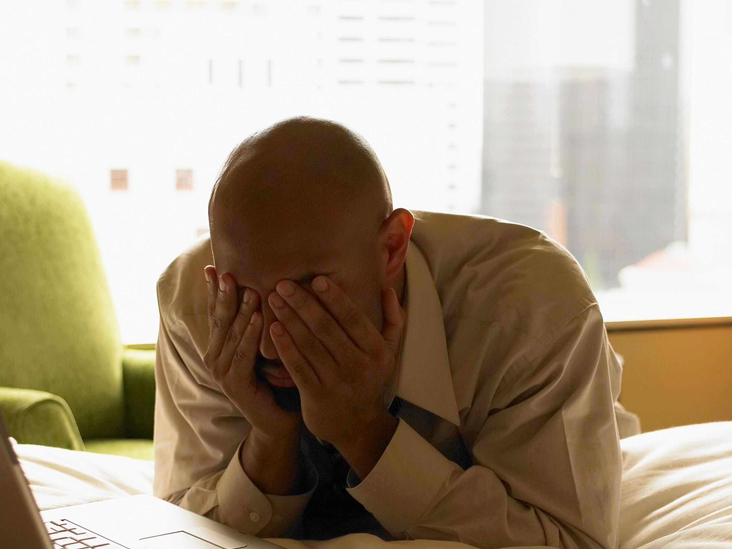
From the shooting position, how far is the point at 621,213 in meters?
4.07

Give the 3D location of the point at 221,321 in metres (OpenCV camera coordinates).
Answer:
(-0.17, 0.06, 1.33)

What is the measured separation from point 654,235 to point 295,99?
4.56 ft

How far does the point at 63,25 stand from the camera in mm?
3521

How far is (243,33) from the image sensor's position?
3665mm

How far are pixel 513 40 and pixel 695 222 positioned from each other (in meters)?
0.94

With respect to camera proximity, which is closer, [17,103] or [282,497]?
[282,497]

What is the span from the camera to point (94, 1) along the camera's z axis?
3.54 meters

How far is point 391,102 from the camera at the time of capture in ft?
12.6

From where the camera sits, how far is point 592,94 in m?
4.03

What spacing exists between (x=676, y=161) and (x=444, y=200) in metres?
0.88

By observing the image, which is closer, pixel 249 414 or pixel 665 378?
pixel 249 414

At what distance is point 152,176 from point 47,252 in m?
0.76

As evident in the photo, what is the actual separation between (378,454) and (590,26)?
117 inches

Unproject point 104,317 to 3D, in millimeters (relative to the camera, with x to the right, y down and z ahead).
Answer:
(-688, 113, 2963)

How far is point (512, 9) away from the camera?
13.0ft

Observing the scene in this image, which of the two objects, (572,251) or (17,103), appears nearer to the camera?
(17,103)

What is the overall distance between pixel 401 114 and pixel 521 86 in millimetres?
449

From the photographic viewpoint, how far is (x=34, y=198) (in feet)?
9.71

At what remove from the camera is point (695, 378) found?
12.6 feet

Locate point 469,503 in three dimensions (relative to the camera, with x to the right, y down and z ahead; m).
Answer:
(0.12, 0.27, 1.32)

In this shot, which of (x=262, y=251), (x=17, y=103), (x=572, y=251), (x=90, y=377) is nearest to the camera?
(x=262, y=251)

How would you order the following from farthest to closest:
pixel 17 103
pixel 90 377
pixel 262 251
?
pixel 17 103 → pixel 90 377 → pixel 262 251
